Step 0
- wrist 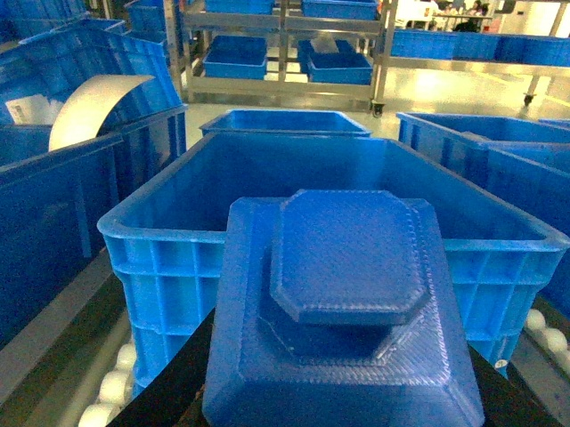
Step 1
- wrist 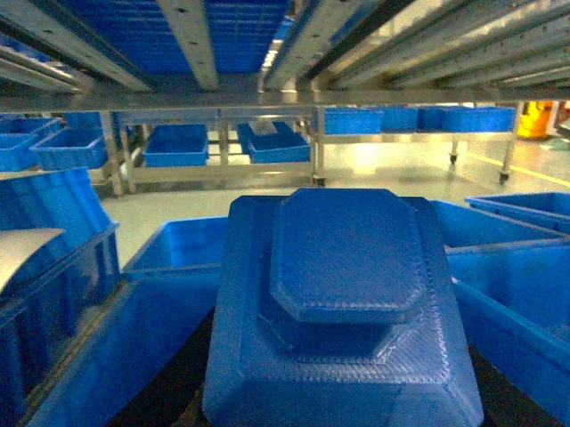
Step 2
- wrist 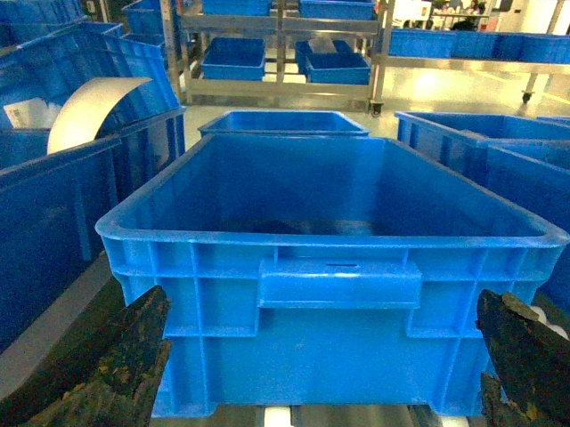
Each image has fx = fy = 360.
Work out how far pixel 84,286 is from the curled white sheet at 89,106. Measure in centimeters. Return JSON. {"estimate_cm": 28.2}
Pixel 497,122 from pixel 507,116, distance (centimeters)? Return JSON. {"estimate_cm": 2.9}
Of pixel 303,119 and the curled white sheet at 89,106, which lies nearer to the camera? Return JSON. {"estimate": "curled white sheet at 89,106"}
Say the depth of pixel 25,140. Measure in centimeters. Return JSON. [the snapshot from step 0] {"estimate_cm": 57.3}
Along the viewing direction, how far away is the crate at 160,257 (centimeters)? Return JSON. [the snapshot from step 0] {"estimate_cm": 22.8}
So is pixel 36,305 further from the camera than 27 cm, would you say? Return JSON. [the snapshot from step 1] {"estimate": true}
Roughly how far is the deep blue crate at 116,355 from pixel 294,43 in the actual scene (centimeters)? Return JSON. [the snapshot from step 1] {"estimate_cm": 44.9}
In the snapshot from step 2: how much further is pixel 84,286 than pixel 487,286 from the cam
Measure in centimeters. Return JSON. {"estimate_cm": 17.8}
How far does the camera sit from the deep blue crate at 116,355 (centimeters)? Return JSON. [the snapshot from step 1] {"estimate_cm": 41.3}
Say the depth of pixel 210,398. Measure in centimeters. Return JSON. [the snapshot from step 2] {"estimate_cm": 27.7}
